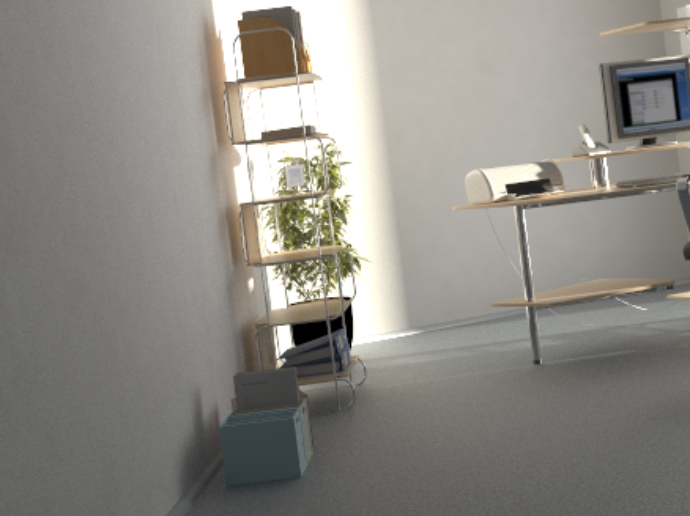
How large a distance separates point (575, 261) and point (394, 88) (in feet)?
5.03

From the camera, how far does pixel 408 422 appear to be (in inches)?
206

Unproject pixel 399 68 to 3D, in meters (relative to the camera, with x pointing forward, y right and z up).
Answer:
(7.80, 0.31, 1.07)

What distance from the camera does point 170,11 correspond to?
201 inches

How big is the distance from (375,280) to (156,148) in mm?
3293

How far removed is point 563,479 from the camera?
4057 mm

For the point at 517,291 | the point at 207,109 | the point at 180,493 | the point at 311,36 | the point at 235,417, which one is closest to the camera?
the point at 180,493

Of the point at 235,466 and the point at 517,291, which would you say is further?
the point at 517,291

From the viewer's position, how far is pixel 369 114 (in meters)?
7.74

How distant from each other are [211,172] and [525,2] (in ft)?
10.6

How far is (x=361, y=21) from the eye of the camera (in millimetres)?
7712

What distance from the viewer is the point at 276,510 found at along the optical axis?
13.7ft

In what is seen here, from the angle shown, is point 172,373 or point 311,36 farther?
point 311,36

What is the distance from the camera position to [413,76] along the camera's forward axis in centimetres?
783

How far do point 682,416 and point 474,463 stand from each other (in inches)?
31.0

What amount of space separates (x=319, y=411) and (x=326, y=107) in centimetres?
240

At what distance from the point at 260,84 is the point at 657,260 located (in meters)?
3.47

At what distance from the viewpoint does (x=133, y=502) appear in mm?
3822

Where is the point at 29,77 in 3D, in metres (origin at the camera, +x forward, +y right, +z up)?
(3.33, -0.74, 0.43)

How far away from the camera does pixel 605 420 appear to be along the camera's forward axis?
15.7ft

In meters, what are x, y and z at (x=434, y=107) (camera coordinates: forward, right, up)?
(7.88, 0.51, 0.85)

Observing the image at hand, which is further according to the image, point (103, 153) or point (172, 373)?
point (172, 373)

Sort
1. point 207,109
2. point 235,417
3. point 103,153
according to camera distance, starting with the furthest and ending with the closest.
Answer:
point 207,109 > point 235,417 > point 103,153
